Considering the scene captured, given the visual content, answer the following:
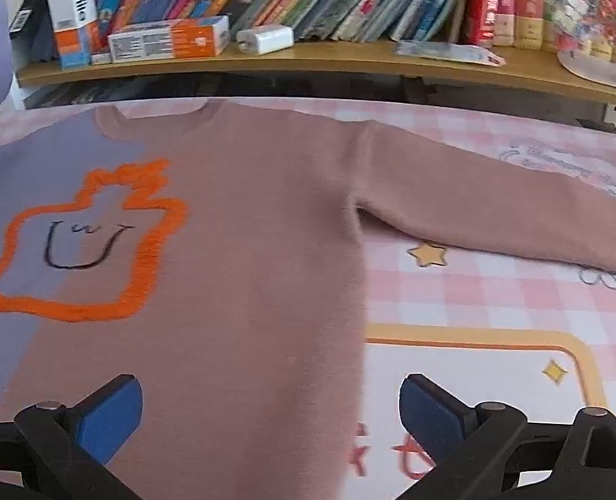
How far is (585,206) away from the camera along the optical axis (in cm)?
32.0

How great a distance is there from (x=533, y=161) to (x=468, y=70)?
13.8cm

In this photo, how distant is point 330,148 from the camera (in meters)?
0.386

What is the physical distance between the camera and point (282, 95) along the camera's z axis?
0.682m

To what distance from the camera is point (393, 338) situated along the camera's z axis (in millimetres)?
244

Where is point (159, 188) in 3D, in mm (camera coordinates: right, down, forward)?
(-113, -49, 349)

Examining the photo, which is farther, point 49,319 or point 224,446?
point 49,319

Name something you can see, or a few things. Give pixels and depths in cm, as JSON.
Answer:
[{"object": "pink checked tablecloth", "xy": [504, 303], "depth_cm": 26.0}]

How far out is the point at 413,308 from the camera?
0.260 meters

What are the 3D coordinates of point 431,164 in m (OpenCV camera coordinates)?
(0.099, -0.069, 0.363)

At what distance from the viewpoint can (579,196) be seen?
0.331 meters

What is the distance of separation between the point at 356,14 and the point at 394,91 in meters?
0.201

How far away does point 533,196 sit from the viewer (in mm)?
331

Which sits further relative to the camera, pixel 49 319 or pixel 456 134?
pixel 456 134

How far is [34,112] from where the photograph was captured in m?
0.533

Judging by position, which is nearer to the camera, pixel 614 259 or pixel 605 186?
pixel 614 259

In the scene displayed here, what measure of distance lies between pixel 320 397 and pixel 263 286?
8.3 centimetres

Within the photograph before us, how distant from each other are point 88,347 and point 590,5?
57.8 centimetres
